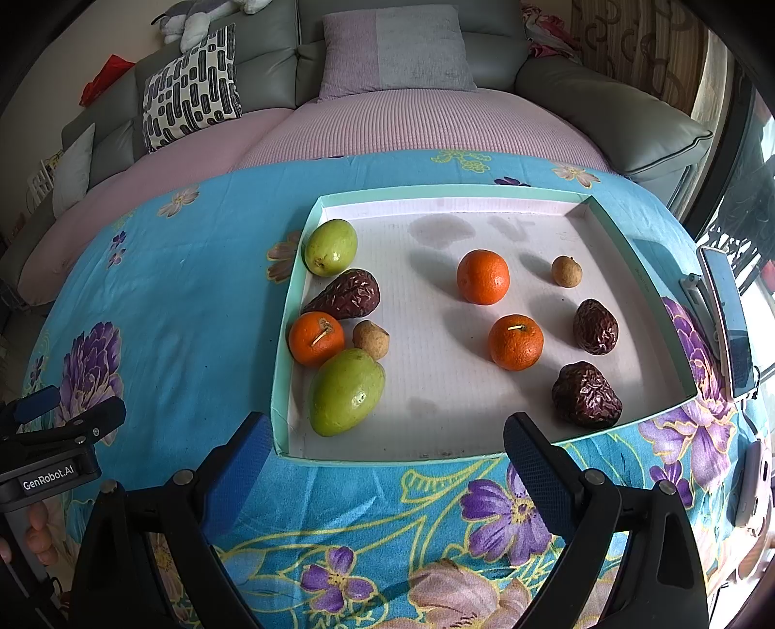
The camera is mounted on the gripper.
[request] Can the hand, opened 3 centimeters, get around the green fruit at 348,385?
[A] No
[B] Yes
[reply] A
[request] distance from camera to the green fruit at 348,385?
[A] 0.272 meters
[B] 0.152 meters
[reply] B
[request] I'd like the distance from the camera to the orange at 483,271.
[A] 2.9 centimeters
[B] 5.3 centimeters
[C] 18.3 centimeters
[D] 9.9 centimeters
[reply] C
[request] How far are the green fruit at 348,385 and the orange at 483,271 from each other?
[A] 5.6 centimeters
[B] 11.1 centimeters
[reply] B
